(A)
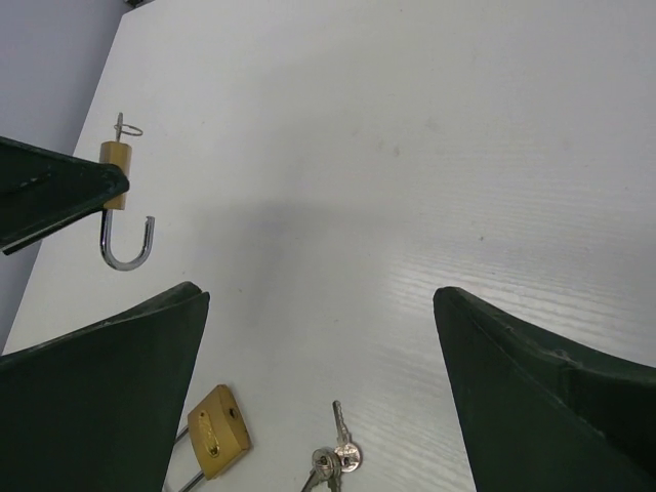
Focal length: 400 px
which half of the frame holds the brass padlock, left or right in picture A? Left.
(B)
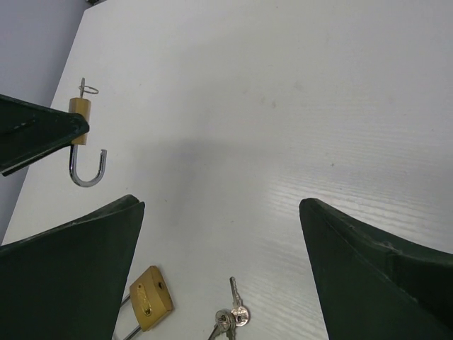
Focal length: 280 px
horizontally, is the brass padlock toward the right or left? Left.
